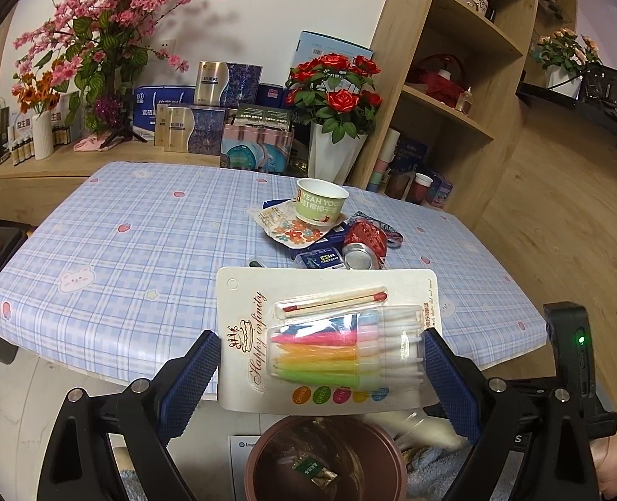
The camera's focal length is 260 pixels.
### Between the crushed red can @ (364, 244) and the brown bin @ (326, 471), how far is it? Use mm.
540 mm.

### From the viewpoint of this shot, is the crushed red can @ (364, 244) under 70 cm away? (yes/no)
Yes.

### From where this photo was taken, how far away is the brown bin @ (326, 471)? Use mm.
461 mm.

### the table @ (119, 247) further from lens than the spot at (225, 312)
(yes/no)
Yes.

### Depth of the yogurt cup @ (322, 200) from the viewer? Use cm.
39.0 cm.

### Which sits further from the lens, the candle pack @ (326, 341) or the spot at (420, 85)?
The spot at (420, 85).

